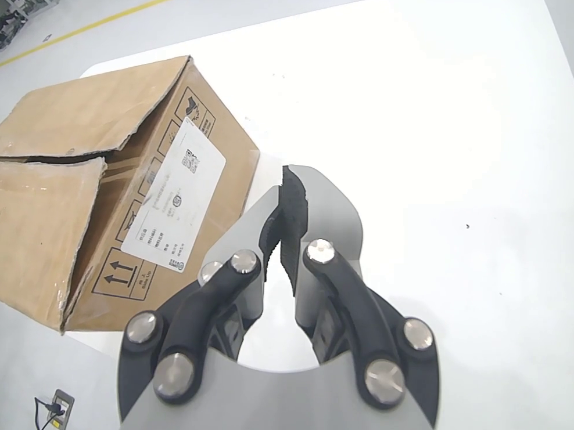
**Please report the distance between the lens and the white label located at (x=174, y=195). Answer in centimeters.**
The white label located at (x=174, y=195) sits about 25.2 cm away.

